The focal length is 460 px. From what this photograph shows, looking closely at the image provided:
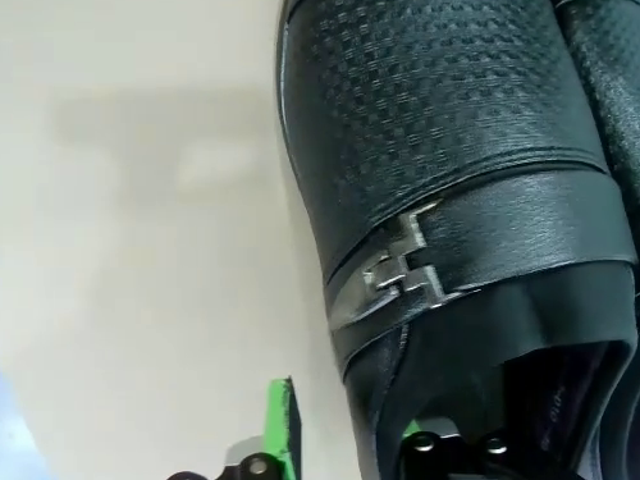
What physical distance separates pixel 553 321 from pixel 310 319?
10.5 cm

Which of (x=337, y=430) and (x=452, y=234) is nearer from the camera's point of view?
(x=452, y=234)

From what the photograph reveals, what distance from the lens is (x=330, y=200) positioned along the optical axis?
5.04 inches

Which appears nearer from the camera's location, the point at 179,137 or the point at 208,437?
the point at 179,137

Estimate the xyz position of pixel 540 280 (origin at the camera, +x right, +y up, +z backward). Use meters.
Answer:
(0.049, -0.008, -0.095)

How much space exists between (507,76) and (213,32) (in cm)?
9.6

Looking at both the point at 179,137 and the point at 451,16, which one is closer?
the point at 451,16

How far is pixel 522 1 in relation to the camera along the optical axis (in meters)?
0.11

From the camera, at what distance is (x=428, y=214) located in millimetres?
106

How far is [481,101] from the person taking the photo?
10.7 cm

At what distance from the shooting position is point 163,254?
0.16m

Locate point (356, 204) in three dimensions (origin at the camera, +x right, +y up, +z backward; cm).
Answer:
(0.9, 0.9, -12.0)

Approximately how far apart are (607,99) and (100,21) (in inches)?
6.79

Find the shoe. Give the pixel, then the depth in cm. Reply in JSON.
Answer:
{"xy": [455, 132], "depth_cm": 10.7}

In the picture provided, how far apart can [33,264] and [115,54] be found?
8.3 centimetres

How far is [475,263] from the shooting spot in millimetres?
99

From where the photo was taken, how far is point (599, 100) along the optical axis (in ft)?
0.43

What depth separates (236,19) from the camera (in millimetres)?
145
